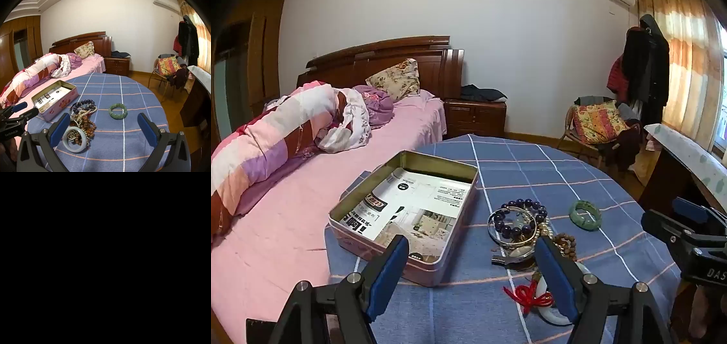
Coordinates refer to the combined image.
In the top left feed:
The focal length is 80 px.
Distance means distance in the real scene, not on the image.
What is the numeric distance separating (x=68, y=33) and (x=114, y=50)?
143.4 cm

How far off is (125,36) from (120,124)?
6.408ft

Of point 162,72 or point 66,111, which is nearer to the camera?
point 66,111

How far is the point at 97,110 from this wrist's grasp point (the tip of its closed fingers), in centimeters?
16.2

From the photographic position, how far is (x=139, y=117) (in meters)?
0.099

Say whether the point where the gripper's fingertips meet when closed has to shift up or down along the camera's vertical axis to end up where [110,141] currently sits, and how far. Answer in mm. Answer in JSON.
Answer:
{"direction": "down", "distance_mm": 100}

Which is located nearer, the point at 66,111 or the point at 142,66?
the point at 66,111

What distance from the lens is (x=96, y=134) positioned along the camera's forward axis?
206 mm

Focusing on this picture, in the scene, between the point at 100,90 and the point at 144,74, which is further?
the point at 144,74

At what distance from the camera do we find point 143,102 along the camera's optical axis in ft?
0.961

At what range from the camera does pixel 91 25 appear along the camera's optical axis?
1.542 m

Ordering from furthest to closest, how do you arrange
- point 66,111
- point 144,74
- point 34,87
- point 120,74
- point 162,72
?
point 144,74
point 120,74
point 162,72
point 34,87
point 66,111

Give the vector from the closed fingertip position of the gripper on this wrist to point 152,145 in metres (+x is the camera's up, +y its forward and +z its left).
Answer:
(-0.019, -0.072, -0.049)

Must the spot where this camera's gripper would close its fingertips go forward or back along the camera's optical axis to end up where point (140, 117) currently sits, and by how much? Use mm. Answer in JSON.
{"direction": "back", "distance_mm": 33}

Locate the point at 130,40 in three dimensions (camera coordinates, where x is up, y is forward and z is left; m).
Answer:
(1.179, 1.565, -0.638)

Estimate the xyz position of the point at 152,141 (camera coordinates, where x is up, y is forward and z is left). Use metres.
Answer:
(-0.052, 0.059, -0.050)

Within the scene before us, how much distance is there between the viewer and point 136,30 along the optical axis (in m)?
1.387

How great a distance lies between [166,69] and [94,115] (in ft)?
4.237

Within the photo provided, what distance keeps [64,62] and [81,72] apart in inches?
12.43

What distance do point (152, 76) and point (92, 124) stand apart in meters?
2.093

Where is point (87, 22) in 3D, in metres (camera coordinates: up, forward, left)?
(1.727, 1.507, 0.393)

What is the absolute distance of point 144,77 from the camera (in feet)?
5.974

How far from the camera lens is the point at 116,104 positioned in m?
0.289

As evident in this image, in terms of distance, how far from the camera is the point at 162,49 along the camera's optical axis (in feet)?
4.638

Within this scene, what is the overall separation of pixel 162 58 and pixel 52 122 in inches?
64.42

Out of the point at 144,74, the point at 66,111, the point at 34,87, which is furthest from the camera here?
the point at 144,74

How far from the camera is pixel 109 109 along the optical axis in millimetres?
267
